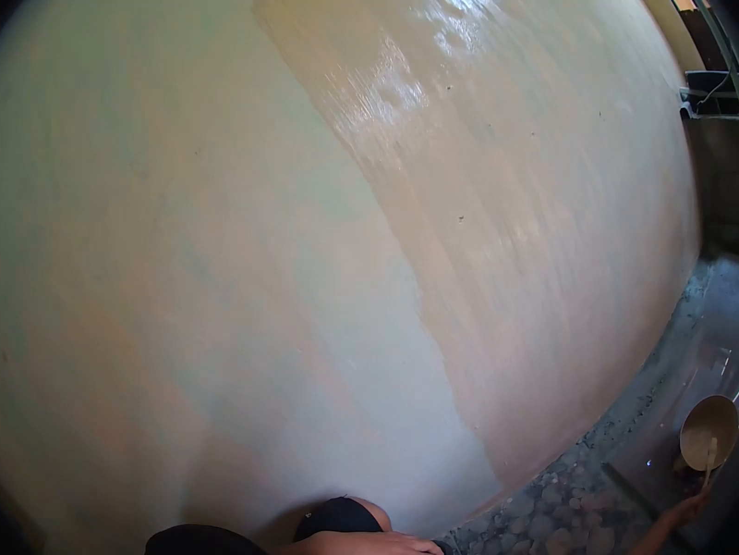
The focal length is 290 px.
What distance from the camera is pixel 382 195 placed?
11.49 inches

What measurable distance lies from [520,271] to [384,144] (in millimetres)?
239

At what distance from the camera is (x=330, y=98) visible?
0.856 feet

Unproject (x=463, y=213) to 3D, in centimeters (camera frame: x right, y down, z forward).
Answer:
(10.9, -7.4, 31.2)

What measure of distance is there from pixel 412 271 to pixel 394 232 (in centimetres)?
4.9

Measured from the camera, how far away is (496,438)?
418mm

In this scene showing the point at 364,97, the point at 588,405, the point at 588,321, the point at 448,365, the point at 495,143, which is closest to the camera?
the point at 364,97

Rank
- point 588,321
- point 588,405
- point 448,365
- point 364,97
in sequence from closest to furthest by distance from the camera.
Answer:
point 364,97 → point 448,365 → point 588,321 → point 588,405

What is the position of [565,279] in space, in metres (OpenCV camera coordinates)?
(0.304, 0.005, 0.363)

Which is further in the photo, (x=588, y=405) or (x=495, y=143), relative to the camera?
(x=588, y=405)

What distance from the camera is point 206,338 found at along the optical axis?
0.908 feet

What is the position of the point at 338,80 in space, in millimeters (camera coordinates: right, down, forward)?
(-34, -217, 258)

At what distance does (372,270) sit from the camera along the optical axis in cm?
30.8

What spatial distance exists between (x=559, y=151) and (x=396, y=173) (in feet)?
0.879

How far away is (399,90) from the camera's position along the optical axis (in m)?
0.271

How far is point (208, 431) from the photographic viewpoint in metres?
0.296

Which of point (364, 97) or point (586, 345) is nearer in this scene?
point (364, 97)

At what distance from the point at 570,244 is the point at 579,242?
0.085ft

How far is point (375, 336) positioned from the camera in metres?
0.325

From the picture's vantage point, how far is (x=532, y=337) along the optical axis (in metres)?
0.373

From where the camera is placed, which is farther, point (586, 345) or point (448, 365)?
point (586, 345)

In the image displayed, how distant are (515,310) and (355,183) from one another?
27.0cm

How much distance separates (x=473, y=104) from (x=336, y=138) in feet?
0.587
